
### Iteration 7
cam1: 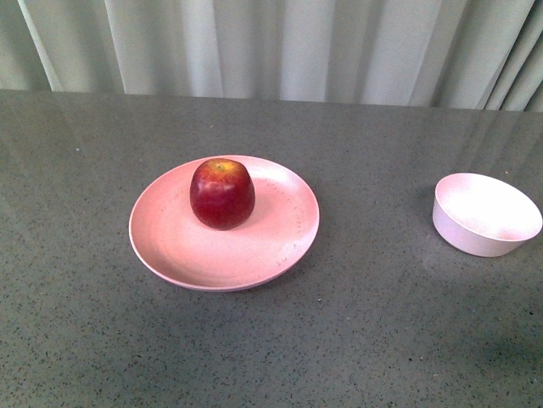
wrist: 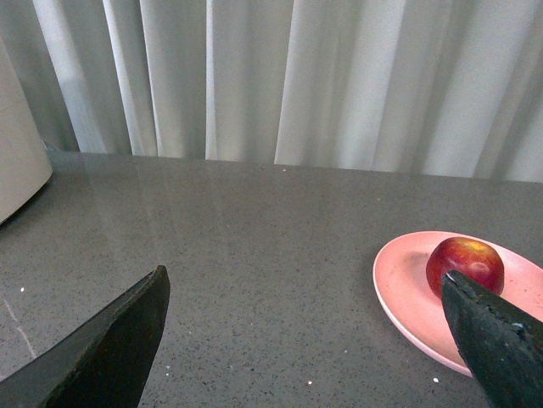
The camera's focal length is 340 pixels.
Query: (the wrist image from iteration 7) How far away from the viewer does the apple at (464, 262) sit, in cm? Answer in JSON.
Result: {"value_cm": 37.4}

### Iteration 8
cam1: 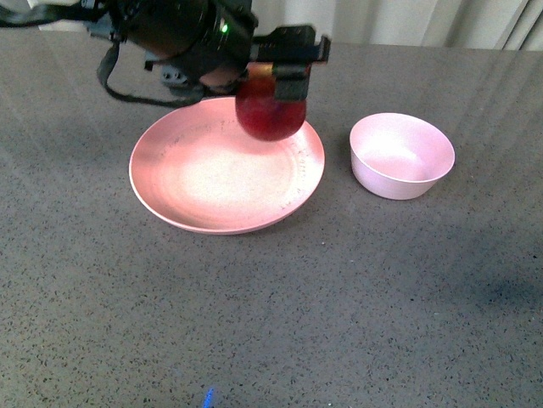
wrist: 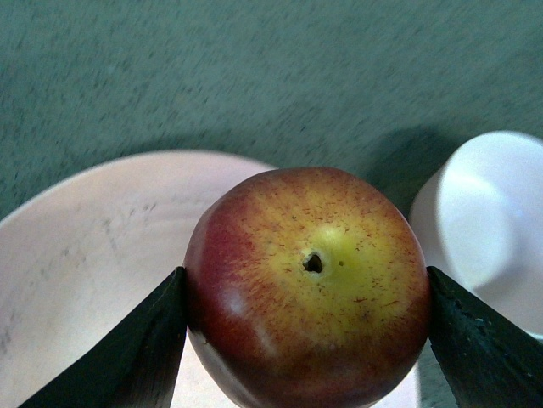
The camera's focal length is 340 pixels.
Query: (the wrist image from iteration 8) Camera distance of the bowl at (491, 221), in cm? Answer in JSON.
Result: {"value_cm": 23.6}
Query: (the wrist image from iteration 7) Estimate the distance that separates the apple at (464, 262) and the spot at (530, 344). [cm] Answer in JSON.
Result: {"value_cm": 34.6}
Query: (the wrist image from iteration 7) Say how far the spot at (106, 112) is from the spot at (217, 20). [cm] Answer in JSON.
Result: {"value_cm": 33.2}
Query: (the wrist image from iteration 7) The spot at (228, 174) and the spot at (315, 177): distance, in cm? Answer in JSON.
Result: {"value_cm": 18.2}
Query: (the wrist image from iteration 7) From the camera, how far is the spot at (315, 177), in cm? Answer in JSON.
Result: {"value_cm": 70.6}
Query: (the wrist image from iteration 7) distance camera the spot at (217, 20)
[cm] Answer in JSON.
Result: {"value_cm": 57.3}
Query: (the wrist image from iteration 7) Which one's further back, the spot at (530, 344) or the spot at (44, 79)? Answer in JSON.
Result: {"value": "spot at (44, 79)"}
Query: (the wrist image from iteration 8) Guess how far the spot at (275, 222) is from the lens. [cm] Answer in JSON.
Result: {"value_cm": 8.8}
